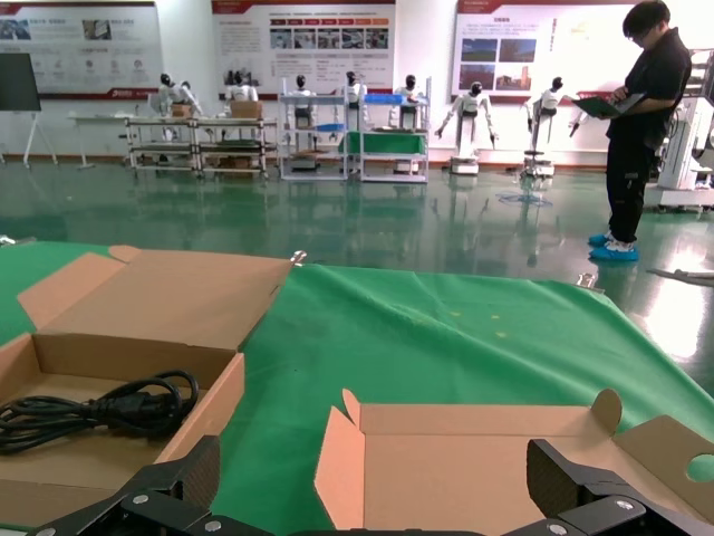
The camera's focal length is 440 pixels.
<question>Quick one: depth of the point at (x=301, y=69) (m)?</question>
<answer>5.52</answer>
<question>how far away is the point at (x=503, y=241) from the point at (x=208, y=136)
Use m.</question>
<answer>3.79</answer>
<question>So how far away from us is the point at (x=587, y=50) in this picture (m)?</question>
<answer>5.05</answer>
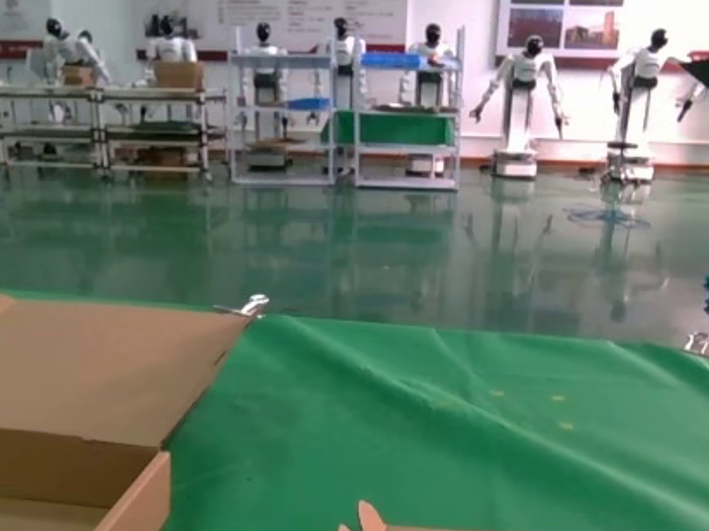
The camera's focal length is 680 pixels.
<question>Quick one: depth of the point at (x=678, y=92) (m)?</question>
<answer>5.47</answer>
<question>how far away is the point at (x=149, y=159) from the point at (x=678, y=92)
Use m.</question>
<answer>4.25</answer>
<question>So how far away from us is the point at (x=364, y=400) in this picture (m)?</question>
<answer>0.65</answer>
